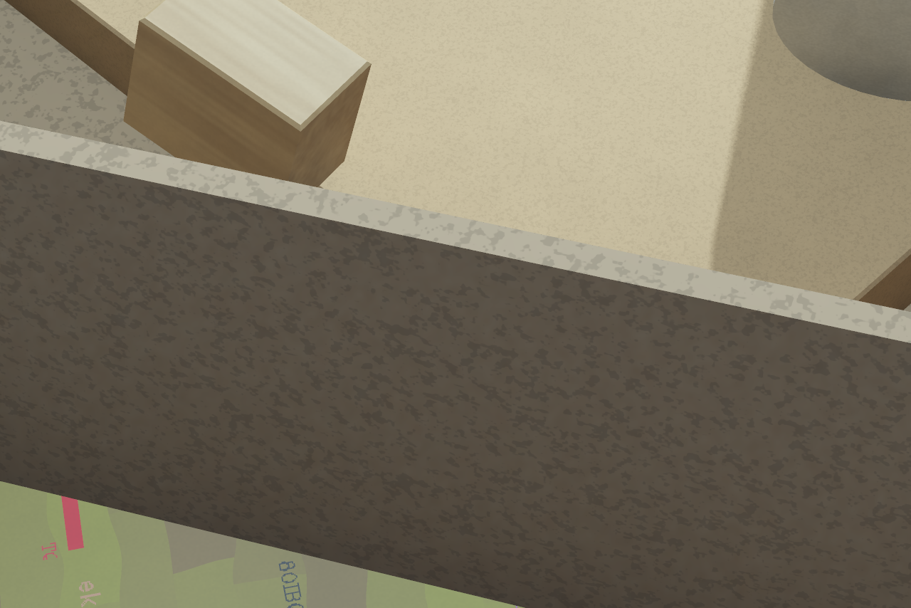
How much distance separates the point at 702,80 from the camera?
0.59 meters

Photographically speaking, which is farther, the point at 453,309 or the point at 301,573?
the point at 301,573

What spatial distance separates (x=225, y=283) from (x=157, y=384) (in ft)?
0.14

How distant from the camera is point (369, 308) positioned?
18.09 inches

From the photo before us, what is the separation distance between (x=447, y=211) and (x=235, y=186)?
12.4cm

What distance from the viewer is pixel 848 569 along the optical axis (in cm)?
48.1

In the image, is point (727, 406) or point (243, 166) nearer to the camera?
point (727, 406)

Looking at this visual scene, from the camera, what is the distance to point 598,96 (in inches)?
23.10

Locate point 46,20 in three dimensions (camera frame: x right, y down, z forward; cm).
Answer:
(-10.8, -7.5, 63.2)

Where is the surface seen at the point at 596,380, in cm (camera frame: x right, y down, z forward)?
(2.7, 1.5, 45.6)

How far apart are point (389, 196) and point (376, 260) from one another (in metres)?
0.12

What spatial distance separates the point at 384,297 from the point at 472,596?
10.1 centimetres

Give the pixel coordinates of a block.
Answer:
[245, 88]

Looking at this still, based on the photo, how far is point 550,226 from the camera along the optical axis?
56.1 cm

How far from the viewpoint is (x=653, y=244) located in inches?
21.93

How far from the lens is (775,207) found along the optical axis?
563 mm

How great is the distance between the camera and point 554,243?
43.7cm
